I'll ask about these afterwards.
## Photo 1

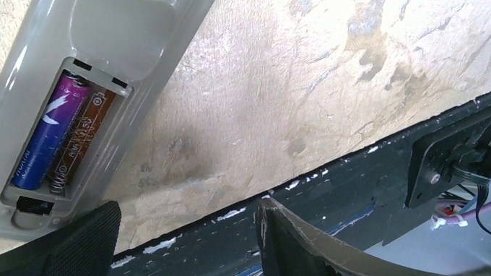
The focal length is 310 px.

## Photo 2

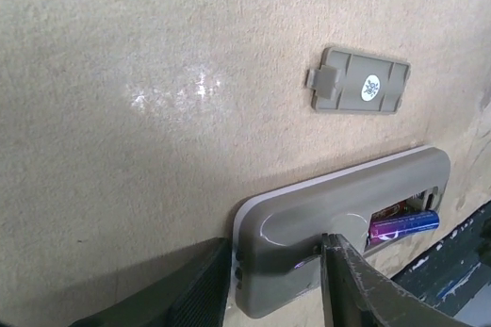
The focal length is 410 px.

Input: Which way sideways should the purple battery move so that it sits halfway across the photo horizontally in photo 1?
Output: Right
